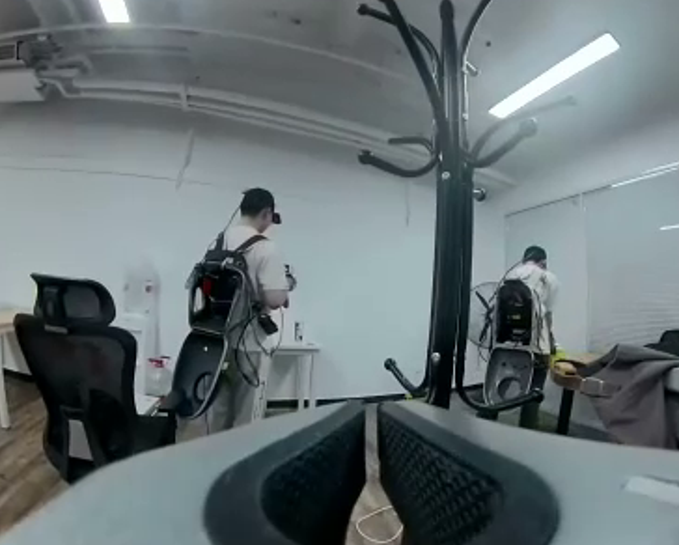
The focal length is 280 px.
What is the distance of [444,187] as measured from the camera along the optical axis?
0.369 m

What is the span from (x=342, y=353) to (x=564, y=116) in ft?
12.615

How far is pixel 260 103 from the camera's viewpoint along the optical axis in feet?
7.565

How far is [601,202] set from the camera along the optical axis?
2.117 metres

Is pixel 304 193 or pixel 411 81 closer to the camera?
pixel 411 81

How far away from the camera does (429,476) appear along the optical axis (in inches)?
2.87

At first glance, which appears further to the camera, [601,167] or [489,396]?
[601,167]

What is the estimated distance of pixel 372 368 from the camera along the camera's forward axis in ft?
9.916

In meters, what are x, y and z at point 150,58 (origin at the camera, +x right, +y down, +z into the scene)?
(-2.042, -2.200, 2.241)

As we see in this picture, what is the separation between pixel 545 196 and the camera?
2816 millimetres

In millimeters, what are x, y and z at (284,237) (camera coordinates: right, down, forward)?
(-568, -353, 2866)

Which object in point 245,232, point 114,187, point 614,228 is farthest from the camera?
point 114,187

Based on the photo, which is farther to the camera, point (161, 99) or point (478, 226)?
point (478, 226)

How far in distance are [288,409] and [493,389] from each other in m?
1.979

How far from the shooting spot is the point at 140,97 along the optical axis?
2125mm

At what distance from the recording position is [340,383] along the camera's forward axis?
290.9cm

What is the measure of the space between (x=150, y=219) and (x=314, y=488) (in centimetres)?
311.1

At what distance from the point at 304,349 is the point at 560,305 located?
8.719ft

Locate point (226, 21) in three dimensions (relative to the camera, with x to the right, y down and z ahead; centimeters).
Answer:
(-125.0, -260.3, 226.8)

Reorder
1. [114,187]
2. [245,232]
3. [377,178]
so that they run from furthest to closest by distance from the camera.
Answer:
[377,178], [114,187], [245,232]

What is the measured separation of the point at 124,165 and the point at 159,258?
106.5 centimetres

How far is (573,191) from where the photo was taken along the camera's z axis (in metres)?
2.448

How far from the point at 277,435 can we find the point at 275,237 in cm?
285.9
